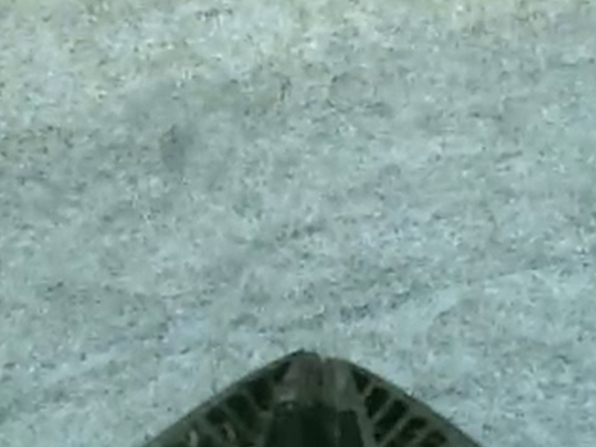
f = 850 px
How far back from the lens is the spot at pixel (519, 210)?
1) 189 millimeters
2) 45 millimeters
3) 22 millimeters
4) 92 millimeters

1

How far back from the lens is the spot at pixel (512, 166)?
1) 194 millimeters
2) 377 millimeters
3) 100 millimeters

1

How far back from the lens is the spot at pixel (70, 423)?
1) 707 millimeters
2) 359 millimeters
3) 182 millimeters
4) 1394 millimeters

3

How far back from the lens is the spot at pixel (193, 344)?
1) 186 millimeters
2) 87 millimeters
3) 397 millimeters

1

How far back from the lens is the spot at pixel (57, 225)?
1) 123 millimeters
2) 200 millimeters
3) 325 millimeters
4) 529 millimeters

2

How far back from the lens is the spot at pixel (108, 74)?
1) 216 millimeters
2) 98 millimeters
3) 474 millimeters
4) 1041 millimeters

1

